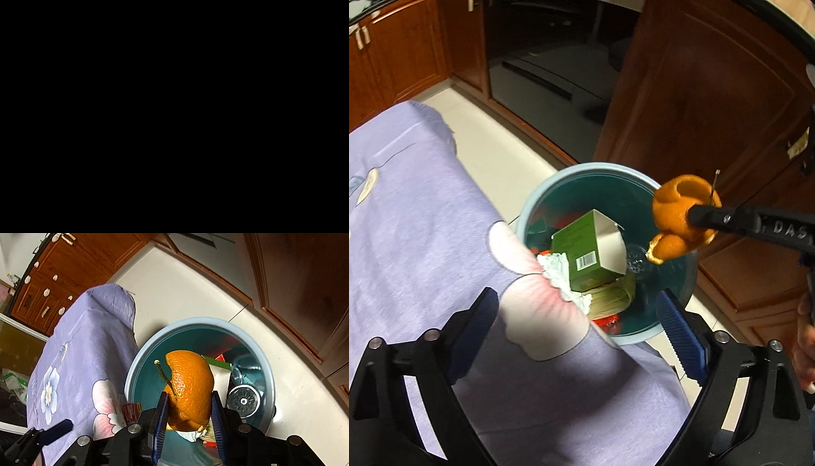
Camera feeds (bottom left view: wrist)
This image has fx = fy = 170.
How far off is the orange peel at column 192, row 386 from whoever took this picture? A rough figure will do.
4 in.
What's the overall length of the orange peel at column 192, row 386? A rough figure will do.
2 in.
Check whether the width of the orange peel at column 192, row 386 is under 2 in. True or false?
True.
